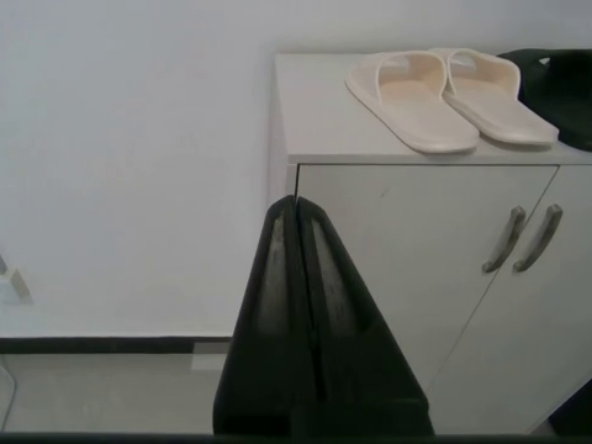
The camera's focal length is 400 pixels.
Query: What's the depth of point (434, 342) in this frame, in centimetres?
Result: Approximately 52.7 cm.
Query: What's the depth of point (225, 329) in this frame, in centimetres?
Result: Approximately 86.2 cm.
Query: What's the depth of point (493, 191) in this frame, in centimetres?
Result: Approximately 37.4 cm.
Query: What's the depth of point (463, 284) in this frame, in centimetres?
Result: Approximately 45.4 cm.
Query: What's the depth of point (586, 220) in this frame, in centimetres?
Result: Approximately 41.3 cm.
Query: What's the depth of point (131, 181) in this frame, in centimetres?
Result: Approximately 61.6 cm.
